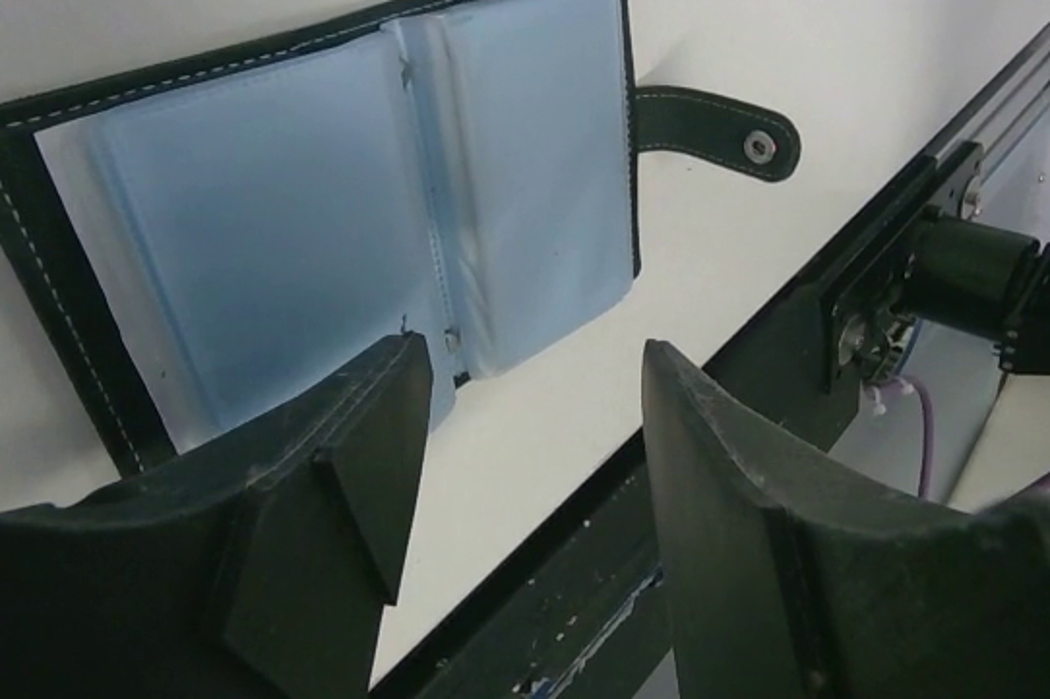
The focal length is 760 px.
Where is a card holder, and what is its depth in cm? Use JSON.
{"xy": [221, 219], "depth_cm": 13.8}
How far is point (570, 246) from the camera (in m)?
0.209
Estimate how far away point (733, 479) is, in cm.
7.8
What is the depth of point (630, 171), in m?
0.223
